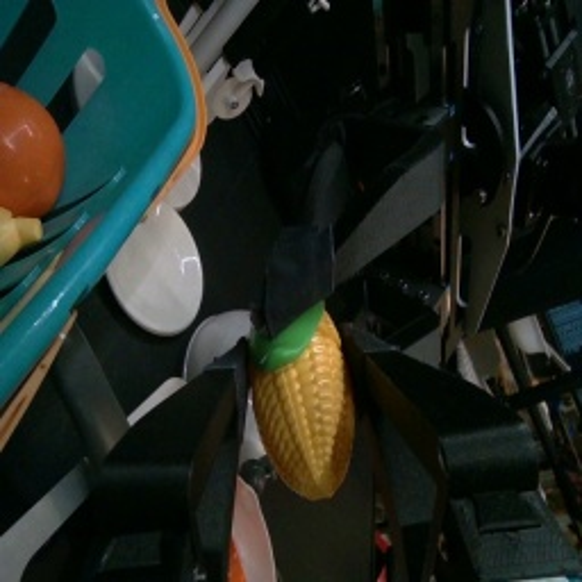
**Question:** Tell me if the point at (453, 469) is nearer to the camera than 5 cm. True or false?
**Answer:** false

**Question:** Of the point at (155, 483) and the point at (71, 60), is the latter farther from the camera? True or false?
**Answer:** true

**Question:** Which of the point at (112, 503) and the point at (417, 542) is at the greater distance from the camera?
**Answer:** point at (417, 542)

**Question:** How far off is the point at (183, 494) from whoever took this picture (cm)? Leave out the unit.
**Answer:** 6.9

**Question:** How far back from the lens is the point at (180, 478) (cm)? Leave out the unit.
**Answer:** 7.0

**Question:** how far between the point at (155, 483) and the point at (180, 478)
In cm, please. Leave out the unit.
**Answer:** 0.5

